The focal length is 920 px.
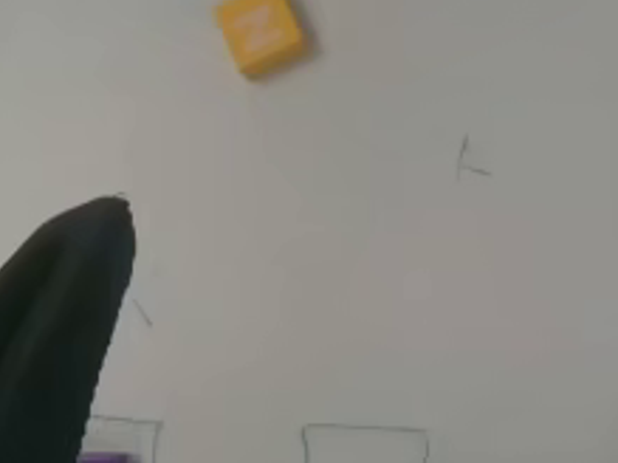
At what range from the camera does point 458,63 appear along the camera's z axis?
0.38 meters

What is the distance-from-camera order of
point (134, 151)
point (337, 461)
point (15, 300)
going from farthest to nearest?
point (134, 151) > point (337, 461) > point (15, 300)

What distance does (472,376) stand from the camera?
0.36 meters

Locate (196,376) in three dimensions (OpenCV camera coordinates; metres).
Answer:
(-0.045, 0.060, 0.378)

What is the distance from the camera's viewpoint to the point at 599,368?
13.87 inches

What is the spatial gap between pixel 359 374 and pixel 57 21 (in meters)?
0.20

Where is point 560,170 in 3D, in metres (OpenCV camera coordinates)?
(0.102, -0.025, 0.366)

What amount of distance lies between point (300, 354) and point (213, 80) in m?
0.12

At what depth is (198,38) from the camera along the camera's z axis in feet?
1.30

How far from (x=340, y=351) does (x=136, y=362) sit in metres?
0.08

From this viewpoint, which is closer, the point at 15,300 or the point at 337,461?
the point at 15,300

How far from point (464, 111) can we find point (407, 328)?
92 millimetres

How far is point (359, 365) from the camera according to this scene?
368mm

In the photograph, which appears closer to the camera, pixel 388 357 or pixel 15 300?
pixel 15 300

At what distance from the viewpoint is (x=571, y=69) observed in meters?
0.37

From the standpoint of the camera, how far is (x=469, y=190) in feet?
1.22

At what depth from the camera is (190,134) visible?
1.288 ft

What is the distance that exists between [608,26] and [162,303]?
0.708ft

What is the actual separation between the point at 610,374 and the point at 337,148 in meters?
0.14

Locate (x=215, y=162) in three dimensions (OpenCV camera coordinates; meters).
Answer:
(-0.038, -0.028, 0.389)

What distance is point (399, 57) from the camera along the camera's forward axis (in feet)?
1.26

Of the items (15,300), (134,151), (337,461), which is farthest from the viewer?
(134,151)
